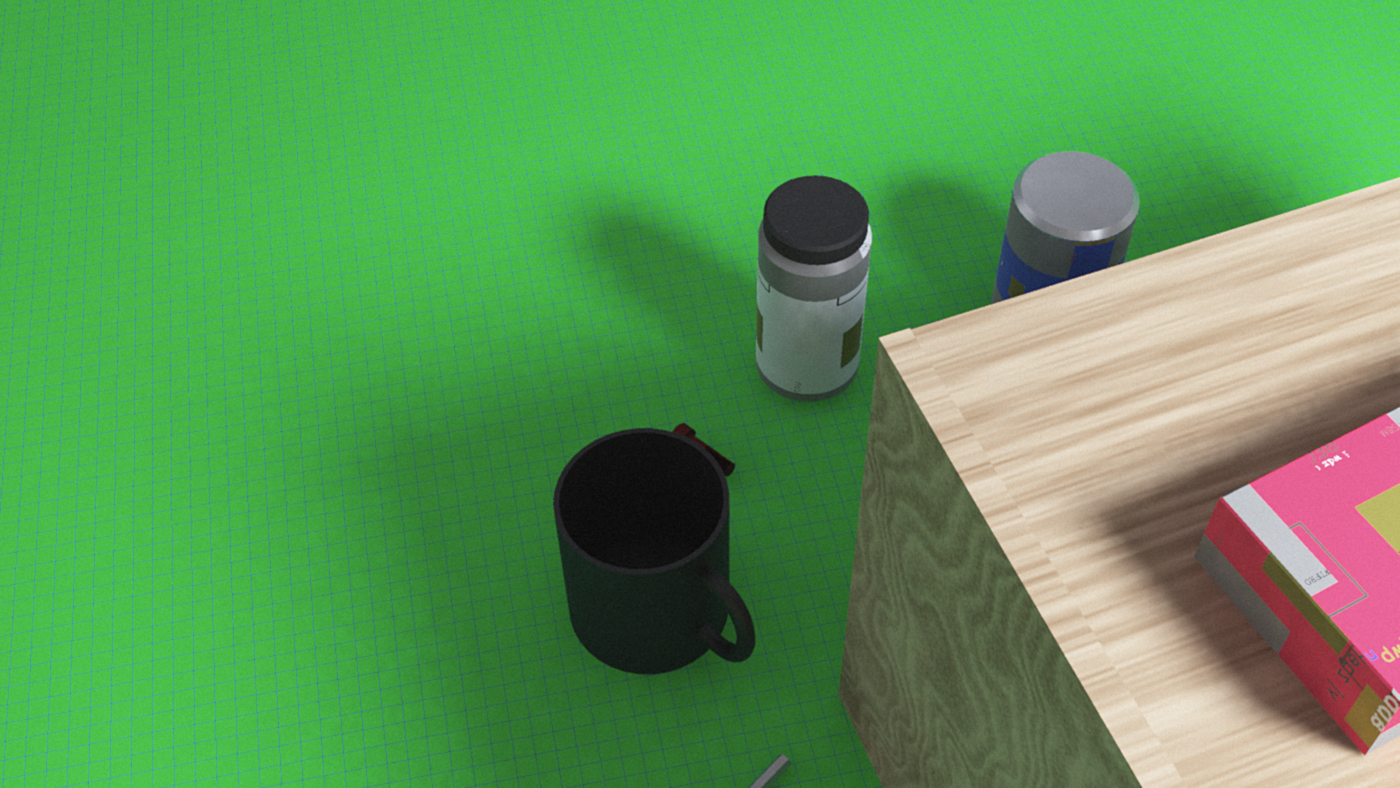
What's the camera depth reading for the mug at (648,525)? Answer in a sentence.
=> Looking through the camera, the mug at (648,525) is about 94.0 cm away.
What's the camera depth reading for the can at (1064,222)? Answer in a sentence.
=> Looking through the camera, the can at (1064,222) is about 95.1 cm away.
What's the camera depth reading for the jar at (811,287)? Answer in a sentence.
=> Looking through the camera, the jar at (811,287) is about 92.1 cm away.
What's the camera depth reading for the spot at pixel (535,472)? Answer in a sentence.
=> Looking through the camera, the spot at pixel (535,472) is about 98.2 cm away.
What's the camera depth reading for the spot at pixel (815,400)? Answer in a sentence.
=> Looking through the camera, the spot at pixel (815,400) is about 100.3 cm away.
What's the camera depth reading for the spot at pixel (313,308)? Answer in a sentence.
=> Looking through the camera, the spot at pixel (313,308) is about 106.4 cm away.
